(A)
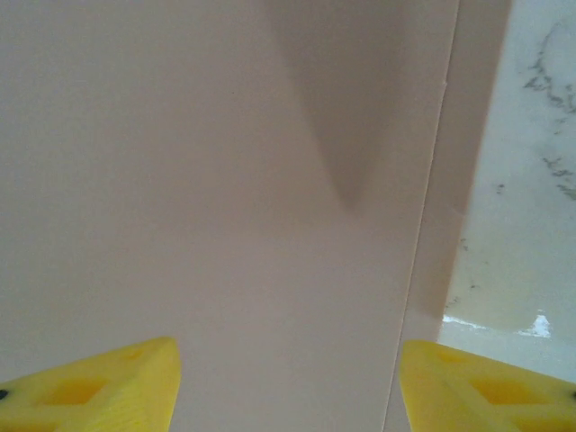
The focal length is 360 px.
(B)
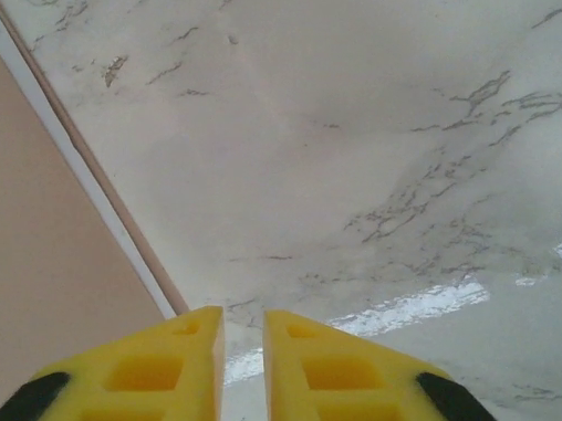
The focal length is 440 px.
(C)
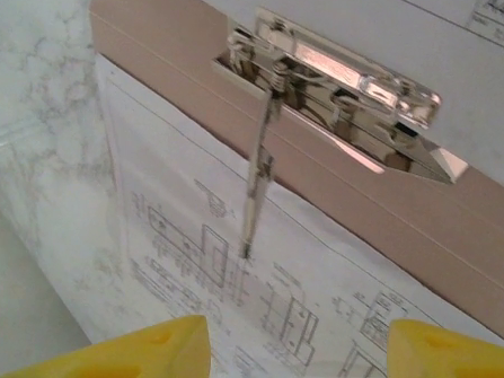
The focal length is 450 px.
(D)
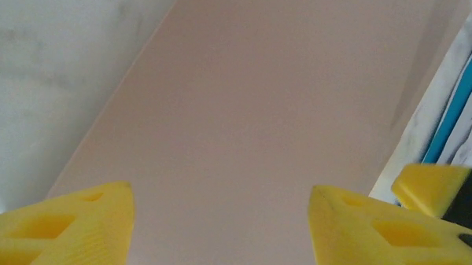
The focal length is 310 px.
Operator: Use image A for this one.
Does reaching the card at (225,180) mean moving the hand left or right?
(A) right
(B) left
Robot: (B) left
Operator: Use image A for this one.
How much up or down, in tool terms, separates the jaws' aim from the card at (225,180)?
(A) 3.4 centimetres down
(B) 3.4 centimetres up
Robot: (B) 3.4 centimetres up
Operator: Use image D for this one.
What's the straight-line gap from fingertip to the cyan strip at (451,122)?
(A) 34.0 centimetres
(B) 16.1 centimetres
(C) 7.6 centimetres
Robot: (A) 34.0 centimetres
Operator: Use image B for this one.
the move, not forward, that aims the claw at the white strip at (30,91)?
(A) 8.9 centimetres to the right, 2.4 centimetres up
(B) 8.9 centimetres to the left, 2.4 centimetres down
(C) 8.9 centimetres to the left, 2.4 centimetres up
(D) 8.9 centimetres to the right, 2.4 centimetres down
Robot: (C) 8.9 centimetres to the left, 2.4 centimetres up
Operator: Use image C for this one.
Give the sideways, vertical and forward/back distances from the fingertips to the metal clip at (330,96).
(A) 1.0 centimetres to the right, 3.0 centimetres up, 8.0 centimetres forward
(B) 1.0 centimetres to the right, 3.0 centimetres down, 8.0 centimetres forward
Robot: (A) 1.0 centimetres to the right, 3.0 centimetres up, 8.0 centimetres forward
